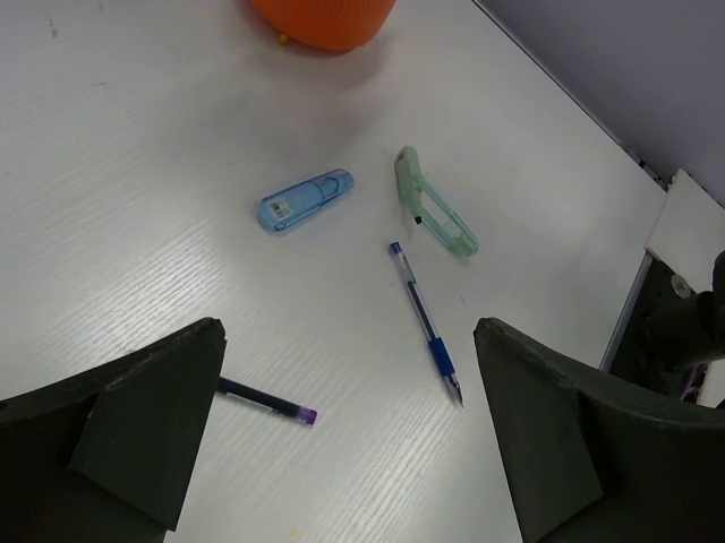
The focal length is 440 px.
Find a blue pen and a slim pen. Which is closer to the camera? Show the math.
Blue pen: pixel (434, 339), depth ≈ 34.1 cm
Slim pen: pixel (280, 406), depth ≈ 27.8 cm
Compare the depths: 27.8 < 34.1
Closer: slim pen
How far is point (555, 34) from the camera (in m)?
0.591
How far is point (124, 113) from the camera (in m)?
0.318
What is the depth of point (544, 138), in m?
0.514
